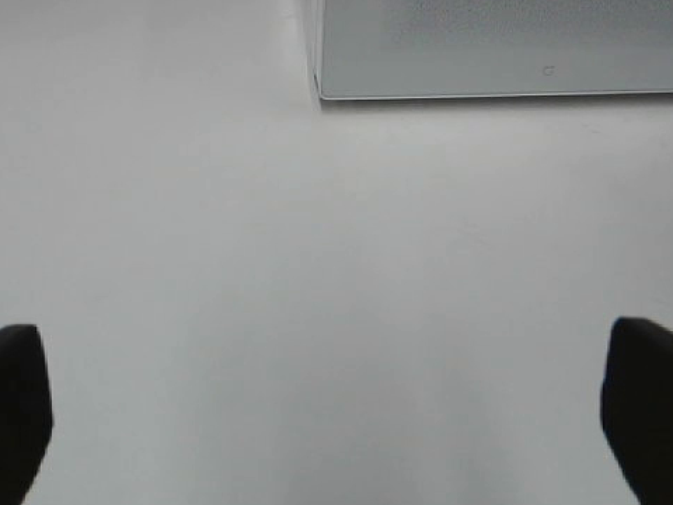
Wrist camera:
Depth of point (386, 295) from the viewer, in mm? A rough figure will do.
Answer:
Approximately 427 millimeters
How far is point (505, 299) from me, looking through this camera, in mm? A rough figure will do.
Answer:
Approximately 425 millimeters
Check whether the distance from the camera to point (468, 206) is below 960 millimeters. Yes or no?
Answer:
Yes
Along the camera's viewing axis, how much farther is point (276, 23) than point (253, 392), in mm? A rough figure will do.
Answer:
Approximately 203 millimeters
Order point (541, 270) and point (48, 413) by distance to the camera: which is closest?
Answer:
Point (48, 413)
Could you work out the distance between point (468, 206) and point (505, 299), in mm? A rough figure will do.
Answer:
Approximately 75 millimeters
